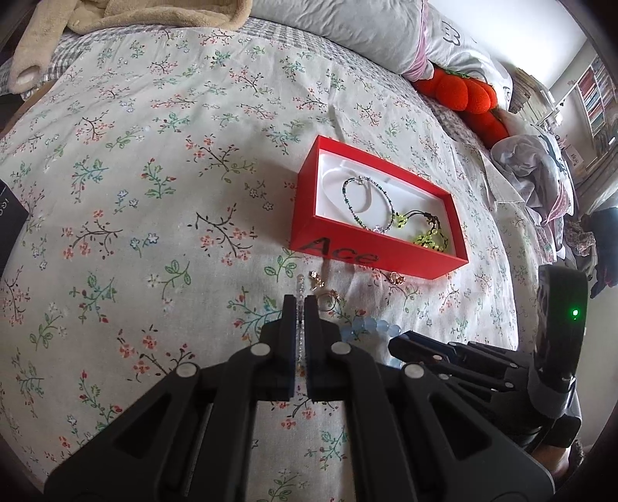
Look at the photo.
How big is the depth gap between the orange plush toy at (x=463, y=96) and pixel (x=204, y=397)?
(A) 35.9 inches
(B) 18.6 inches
(B)
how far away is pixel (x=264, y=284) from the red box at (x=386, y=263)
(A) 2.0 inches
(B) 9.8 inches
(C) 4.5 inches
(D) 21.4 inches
(C)
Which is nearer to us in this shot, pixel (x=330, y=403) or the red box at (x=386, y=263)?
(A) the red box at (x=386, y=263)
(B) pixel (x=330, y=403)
(B)
